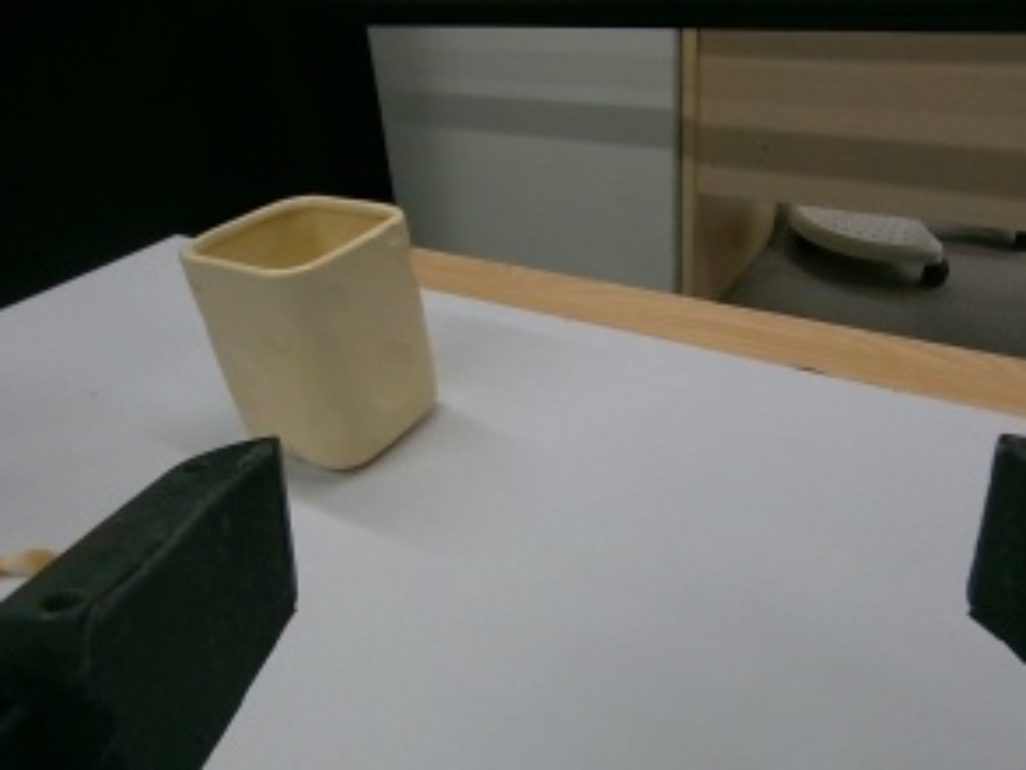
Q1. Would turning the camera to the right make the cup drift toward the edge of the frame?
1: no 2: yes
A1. 2

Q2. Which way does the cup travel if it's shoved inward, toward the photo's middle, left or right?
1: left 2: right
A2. 2

